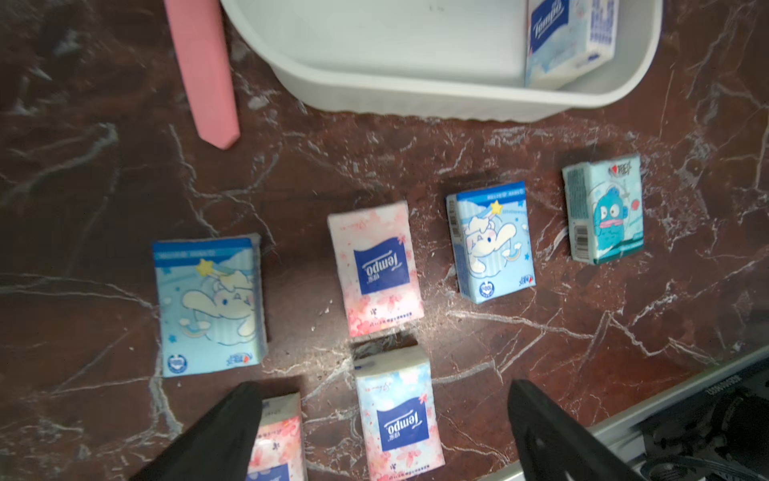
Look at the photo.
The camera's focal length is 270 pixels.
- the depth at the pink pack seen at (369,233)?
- approximately 0.168 m
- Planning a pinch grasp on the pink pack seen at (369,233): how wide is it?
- approximately 0.050 m
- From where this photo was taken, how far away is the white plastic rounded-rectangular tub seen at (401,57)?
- approximately 0.192 m
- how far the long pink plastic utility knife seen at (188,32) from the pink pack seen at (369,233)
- approximately 0.155 m
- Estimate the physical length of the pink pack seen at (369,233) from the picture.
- approximately 0.073 m
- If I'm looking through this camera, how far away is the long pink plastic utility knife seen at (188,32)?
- approximately 0.160 m
